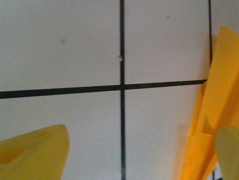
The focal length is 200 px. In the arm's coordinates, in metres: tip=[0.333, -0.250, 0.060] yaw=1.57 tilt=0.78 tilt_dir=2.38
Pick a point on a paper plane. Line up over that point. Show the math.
Paper plane: at (227, 101)
Spot straight below the gripper: (99, 117)
Offset right in the picture ~ 0.138 m
Offset up in the picture ~ 0.002 m
Picture right, in the arm's axes = (cos(yaw), sin(yaw)) = (cos(1.57), sin(1.57)) = (0.001, 1.000)
Picture up, in the arm's axes = (-sin(yaw), cos(yaw)) = (-1.000, 0.001)
Move = offset right * picture right + offset up * picture up = 0.138 * (0.001, 1.000) + 0.002 * (-1.000, 0.001) = (-0.002, 0.138) m
New position = tip + move = (0.333, -0.250) + (-0.002, 0.138) = (0.331, -0.112) m
Distance to move = sqrt((-0.002)**2 + 0.138**2) = 0.138 m
Lined up already (within 0.02 m)? 0.138 >= 0.02, so no
